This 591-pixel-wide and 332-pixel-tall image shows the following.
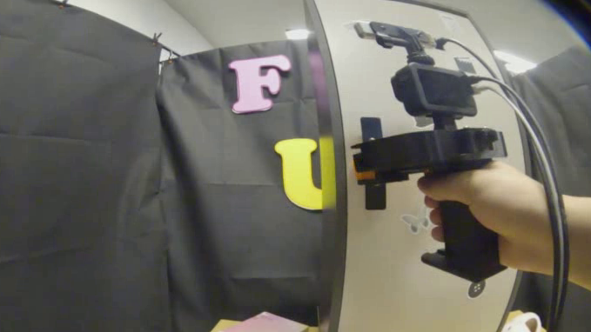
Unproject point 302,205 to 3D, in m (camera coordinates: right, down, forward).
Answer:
(0.028, 0.169, 1.052)

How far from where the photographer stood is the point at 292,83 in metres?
1.214

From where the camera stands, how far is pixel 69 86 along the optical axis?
2.228ft

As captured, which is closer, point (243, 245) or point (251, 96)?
point (243, 245)

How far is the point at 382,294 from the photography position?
420mm

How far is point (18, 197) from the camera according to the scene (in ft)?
1.502

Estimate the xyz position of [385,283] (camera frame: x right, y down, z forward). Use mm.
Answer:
(165, 214, 421)

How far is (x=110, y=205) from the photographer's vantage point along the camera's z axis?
0.789m

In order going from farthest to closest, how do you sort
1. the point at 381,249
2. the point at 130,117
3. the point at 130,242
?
the point at 130,117 → the point at 130,242 → the point at 381,249

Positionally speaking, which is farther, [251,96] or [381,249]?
[251,96]

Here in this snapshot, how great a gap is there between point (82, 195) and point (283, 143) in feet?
2.535

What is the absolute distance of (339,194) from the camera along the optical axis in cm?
43.4

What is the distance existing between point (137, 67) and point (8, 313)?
3.921 ft

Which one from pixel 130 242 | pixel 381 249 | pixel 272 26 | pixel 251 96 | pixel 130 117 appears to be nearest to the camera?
pixel 381 249

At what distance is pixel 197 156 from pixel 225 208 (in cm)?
27.2

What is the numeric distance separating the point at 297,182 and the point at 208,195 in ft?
1.162

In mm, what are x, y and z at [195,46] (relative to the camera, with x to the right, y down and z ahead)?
(-851, -1358, 2352)

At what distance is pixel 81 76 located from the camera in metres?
0.733

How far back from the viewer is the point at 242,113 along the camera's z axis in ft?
3.867

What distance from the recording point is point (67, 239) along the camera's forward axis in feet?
1.931

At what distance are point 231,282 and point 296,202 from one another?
0.444 metres

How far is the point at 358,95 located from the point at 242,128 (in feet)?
2.555

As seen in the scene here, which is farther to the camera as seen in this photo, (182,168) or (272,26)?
(272,26)
